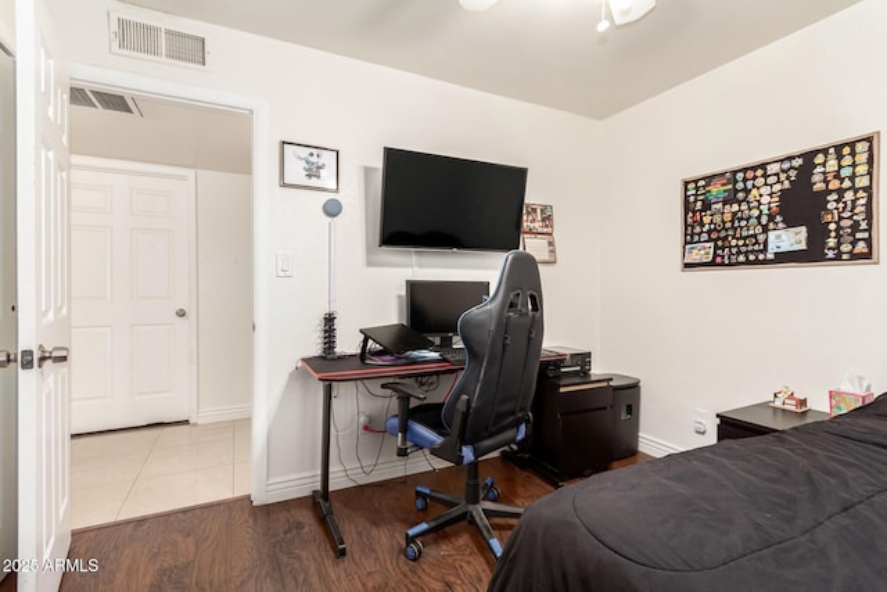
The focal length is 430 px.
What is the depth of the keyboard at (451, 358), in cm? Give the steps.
Edges: (440, 354), (466, 354)
Physical size ≈ 13.7 cm
Size in pixels = 466 − 440 = 26 px
Depth = focal length × physical size / size in pixels = 430 × 13.7 / 26 = 226.6 cm
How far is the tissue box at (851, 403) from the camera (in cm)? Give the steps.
Edges: (828, 399), (875, 397)
Physical size ≈ 20.4 cm
Size in pixels = √((875 − 828)² + (399 − 397)²) = 47 px
Depth = focal length × physical size / size in pixels = 430 × 20.4 / 47 = 186.6 cm
